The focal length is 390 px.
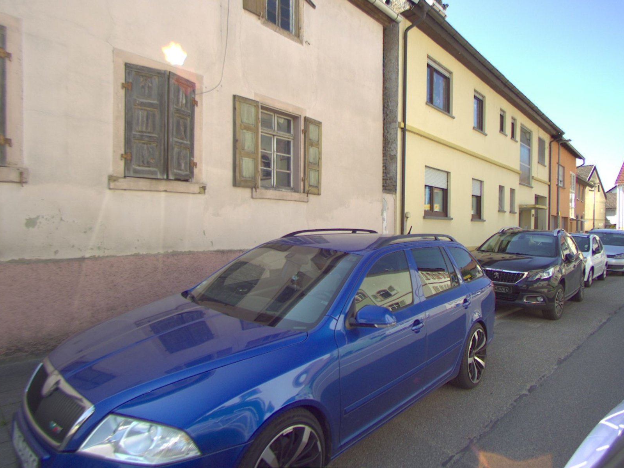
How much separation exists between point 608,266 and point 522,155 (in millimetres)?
6542

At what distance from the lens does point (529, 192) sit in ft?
60.6

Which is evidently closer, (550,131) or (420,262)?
(420,262)

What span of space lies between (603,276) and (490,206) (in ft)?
13.3

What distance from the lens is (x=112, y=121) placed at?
467 cm

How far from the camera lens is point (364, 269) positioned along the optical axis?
4.57 meters

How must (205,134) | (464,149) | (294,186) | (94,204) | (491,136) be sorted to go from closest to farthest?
(94,204) → (205,134) → (294,186) → (464,149) → (491,136)

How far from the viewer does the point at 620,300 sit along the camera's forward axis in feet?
28.5

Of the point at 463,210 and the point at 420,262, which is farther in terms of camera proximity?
the point at 463,210

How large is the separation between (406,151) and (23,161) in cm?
810

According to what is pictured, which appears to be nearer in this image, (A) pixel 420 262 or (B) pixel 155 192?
(A) pixel 420 262

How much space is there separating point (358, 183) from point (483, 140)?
7.69 meters

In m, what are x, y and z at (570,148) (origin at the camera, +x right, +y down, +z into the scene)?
(16.93, -5.38, 25.79)

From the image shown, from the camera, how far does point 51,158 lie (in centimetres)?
422

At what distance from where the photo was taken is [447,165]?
38.5ft

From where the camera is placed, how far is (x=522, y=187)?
692 inches

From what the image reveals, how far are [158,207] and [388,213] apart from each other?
19.1 ft

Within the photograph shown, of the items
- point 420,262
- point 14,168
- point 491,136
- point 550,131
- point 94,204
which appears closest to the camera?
point 420,262

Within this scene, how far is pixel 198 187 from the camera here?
18.1ft

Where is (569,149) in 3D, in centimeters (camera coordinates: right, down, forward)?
(1677, -527, 2558)

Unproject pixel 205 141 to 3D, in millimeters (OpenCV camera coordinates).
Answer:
(-1566, -1303, 5634)

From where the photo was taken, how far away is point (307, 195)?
23.7 feet

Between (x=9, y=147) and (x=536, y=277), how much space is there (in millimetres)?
7623
